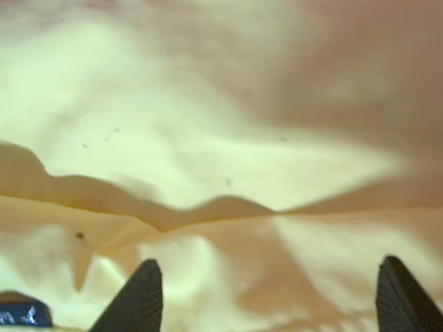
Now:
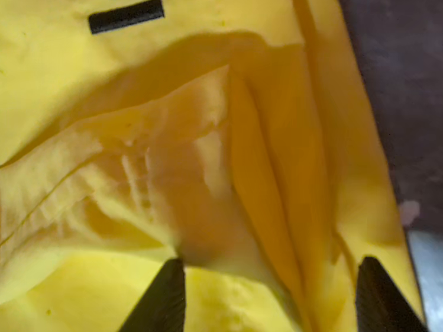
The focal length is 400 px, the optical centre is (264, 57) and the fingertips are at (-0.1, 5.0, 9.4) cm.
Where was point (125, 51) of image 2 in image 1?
out of view
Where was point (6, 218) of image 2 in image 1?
[338, 283]
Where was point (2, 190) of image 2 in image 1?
[304, 245]
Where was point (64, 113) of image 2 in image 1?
[401, 178]
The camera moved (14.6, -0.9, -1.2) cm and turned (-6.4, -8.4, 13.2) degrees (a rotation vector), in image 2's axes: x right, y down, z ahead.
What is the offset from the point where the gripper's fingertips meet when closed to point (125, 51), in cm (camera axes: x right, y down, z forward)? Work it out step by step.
Match in image 1: out of view, so can't triangulate
Depth: about 12.6 cm
Right of the camera = (x - centre x) * depth / focal length = (125 - 264) * 12.6 / 400 = -4.4 cm
Down from the camera = (y - centre y) * depth / focal length = (51 - 57) * 12.6 / 400 = -0.2 cm
From the fingertips = (right, down, depth) - fingertips = (-4.4, -0.2, 12.6) - (-0.1, 5.0, 9.4) = (-4.3, -5.2, 3.2) cm
Between the fingers? no
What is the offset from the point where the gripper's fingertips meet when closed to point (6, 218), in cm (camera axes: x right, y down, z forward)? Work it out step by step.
Match in image 1: (338, 283)
Lens distortion: small
Corrected for the turn = (338, 283) rotated by (6.4, 8.4, -13.2) degrees = (440, 208)
Disparity in x = 440 - 6 = 434 px
Pixels from centre = 440 - 264 = 176 px
Depth = (focal length * move right - pixels from centre * move ahead) / disparity = (400 * 14.6 - 176 * (-1.2)) / 434 = (5840 - (-211.2)) / 434 = 6051.2 / 434 = 13.9 cm
Right of the camera: about -9.0 cm
Down from the camera: about 5.3 cm
From the fingertips = (right, down, depth) - fingertips = (-9.0, 5.3, 13.9) - (-0.1, 5.0, 9.4) = (-8.9, 0.3, 4.5) cm
Between the fingers? no
